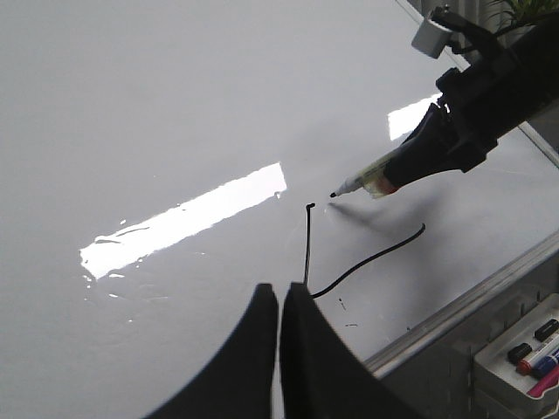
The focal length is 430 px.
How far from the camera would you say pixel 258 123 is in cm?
48.7

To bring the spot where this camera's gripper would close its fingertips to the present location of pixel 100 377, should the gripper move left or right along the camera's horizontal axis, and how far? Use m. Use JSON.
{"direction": "left", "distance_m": 0.132}

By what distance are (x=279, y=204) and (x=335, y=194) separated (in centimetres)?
6.6

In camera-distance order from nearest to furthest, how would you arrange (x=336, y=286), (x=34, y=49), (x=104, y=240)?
(x=104, y=240) → (x=336, y=286) → (x=34, y=49)

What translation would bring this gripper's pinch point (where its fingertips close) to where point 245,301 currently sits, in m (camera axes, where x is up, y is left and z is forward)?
(-0.063, 0.030, 0.261)

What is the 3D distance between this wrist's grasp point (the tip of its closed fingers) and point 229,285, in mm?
273

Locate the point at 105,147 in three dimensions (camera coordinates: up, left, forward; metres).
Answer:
(0.044, 0.169, 0.419)

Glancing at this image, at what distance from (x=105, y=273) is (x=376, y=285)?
0.246m

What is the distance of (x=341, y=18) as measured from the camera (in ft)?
2.061

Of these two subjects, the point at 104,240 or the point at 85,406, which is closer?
the point at 85,406

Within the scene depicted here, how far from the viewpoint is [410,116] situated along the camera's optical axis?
0.558m

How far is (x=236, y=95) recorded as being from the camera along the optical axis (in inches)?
19.65

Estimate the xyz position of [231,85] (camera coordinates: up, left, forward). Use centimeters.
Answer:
(12.6, 5.7, 50.6)

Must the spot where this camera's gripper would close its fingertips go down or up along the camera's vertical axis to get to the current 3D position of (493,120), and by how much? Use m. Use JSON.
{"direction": "up", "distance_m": 0.088}

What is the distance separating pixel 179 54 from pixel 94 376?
0.351 m

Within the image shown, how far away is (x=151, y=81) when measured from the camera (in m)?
0.475

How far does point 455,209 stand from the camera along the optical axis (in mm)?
495

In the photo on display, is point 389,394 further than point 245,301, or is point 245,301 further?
point 245,301

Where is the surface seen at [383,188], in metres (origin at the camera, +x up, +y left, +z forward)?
(0.004, -0.100, 0.414)

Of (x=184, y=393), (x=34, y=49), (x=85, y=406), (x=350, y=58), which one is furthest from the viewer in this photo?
(x=350, y=58)

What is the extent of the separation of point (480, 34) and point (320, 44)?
0.965ft

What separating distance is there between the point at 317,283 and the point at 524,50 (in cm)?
25.2

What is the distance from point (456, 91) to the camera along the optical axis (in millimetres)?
342

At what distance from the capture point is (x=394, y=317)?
1.331 feet

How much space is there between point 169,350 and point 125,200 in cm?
14.1

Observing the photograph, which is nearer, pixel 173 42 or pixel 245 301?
pixel 245 301

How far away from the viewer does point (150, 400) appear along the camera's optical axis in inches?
12.65
